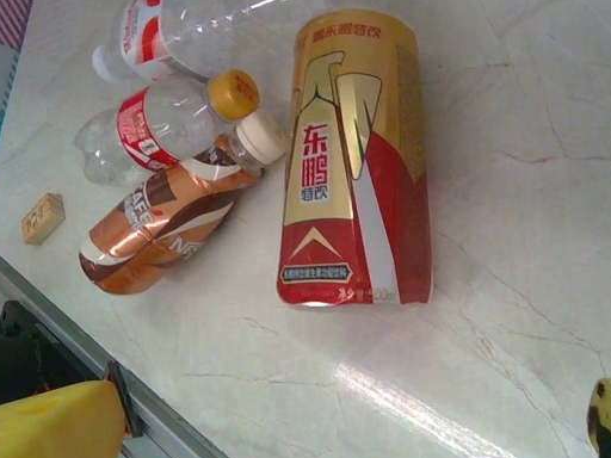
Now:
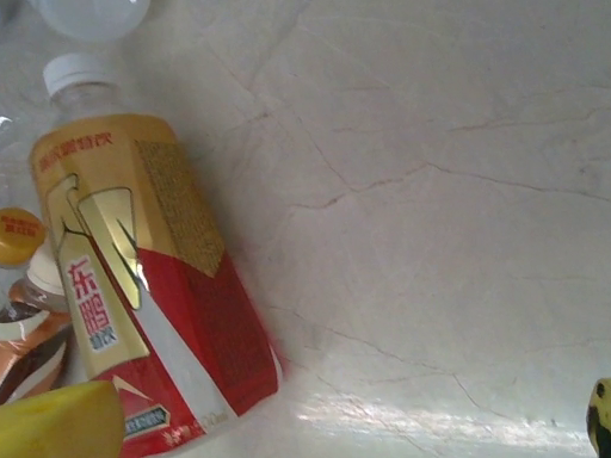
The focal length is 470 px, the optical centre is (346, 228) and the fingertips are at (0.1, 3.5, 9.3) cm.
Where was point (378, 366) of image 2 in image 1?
[524, 320]
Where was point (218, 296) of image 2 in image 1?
[414, 200]
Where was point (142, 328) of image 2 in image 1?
[354, 196]
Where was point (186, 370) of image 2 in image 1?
[377, 245]
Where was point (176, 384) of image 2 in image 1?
[365, 252]
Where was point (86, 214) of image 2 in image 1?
[341, 87]
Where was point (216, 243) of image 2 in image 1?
[423, 157]
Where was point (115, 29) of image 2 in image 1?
out of view
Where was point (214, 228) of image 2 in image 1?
[423, 144]
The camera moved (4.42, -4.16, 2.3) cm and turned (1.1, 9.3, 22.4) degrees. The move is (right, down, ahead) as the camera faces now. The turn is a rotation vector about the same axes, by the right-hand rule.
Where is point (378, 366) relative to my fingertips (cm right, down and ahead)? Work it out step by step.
In image 1: (524, 320)
Lens distortion: small
Corrected for the turn = (524, 320) rotated by (-1.1, -9.3, -22.4) degrees = (465, 267)
Shift in y = 267 - 366 = -99 px
Pixels from centre = 267 - 228 = 39 px
Depth = (focal length * move down - pixels from centre * move ahead) / shift = (470 * (-4.16) - 39 * 2.3) / (-99) = (-1955.2 - 89.7) / (-99) = -2044.9 / (-99) = 20.7 cm
Right of the camera = (x - centre x) * depth / focal length = (378 - 346) * 20.7 / 470 = 1.4 cm
Down from the camera = (y - centre y) * depth / focal length = (366 - 228) * 20.7 / 470 = 6.1 cm
Offset = (right, down, depth) - fingertips = (1.4, 6.1, 20.7) - (0.1, 3.5, 9.3) = (1.3, 2.6, 11.4) cm
Is that point where the fingertips would close? no
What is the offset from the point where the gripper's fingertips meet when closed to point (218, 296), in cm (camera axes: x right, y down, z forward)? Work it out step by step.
In image 1: (414, 200)
Lens distortion: small
Corrected for the turn = (414, 200) rotated by (-1.1, -9.3, -22.4) degrees = (325, 200)
Shift in x = 325 - 218 = 107 px
Pixels from centre = 325 - 346 = -21 px
Depth = (focal length * move right - pixels from centre * move ahead) / shift = (470 * 4.42 - (-21) * 2.3) / 107 = (2077.4 - (-48.3)) / 107 = 2125.7 / 107 = 19.9 cm
Right of the camera = (x - centre x) * depth / focal length = (218 - 346) * 19.9 / 470 = -5.4 cm
Down from the camera = (y - centre y) * depth / focal length = (296 - 228) * 19.9 / 470 = 2.9 cm
Offset = (right, down, depth) - fingertips = (-5.4, 2.9, 19.9) - (0.1, 3.5, 9.3) = (-5.5, -0.6, 10.6) cm
Is that point where the fingertips would close? no
